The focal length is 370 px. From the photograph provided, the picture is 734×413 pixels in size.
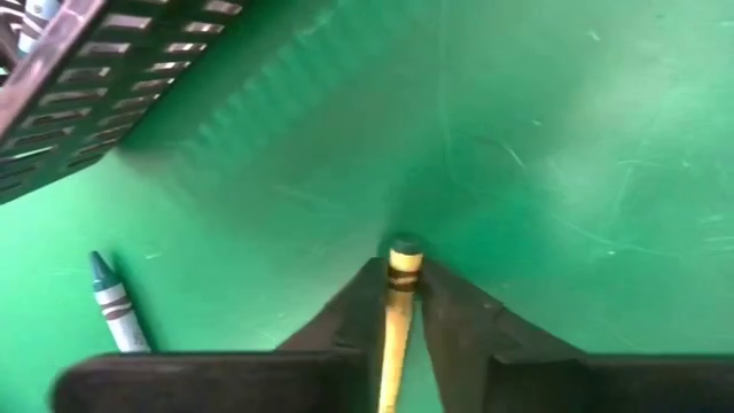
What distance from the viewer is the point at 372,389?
6.4 cm

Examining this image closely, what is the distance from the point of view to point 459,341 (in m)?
0.073

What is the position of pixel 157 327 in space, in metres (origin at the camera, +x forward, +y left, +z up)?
(0.138, 0.080, -0.044)

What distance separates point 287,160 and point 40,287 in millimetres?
123

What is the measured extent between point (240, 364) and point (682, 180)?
102 millimetres

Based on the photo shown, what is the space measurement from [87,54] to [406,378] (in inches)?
4.53

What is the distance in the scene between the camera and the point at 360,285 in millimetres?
85

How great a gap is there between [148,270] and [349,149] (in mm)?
87

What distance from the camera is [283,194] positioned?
11.1cm

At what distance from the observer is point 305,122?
103 millimetres

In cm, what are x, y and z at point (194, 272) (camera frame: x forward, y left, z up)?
(12.7, 6.0, -2.1)

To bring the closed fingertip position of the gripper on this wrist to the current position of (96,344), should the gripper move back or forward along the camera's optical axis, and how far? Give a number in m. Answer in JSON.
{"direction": "forward", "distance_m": 0.039}

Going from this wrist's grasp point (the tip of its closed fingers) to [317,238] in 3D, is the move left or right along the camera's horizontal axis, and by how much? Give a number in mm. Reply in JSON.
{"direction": "left", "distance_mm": 26}

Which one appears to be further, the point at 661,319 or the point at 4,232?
the point at 4,232

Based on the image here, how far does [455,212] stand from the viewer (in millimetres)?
101

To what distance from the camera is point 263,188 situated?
0.112 m

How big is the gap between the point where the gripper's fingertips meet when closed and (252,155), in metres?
0.057

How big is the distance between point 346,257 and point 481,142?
5.0 centimetres

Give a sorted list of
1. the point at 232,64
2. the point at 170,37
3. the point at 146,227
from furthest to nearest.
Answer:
the point at 146,227, the point at 232,64, the point at 170,37

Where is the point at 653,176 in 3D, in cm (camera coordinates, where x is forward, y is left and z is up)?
(8.7, -6.7, 0.8)

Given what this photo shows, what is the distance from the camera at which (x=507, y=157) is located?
0.094 m

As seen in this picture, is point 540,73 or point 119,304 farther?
point 119,304

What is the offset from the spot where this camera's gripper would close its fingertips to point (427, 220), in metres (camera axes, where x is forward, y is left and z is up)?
(-0.006, -0.006, 0.016)

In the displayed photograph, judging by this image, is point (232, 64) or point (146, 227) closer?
point (232, 64)

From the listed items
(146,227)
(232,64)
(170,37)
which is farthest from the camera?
(146,227)

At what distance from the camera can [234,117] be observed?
0.108m

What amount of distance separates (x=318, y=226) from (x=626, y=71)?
0.087 meters
